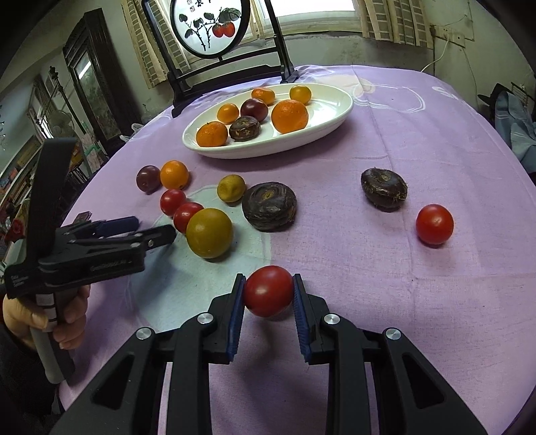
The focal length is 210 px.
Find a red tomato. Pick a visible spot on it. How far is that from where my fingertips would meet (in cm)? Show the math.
Where the fingertips would meet: pixel (270, 284), depth ≈ 12.9 cm
Red tomato: pixel (268, 290), depth ≈ 10.3 cm
Forward = object depth − fingertip depth = 10.3 − 12.9 = -2.6 cm
Right of the fingertips ≈ -0.2 cm
Down from the fingertips ≈ -0.4 cm
Total distance = √(forward² + right² + down²) = √((-2.6)² + (-0.2)² + (-0.4)²) = 2.6 cm
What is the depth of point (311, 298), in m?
0.094
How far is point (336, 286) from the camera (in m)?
0.125
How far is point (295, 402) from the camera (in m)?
0.085
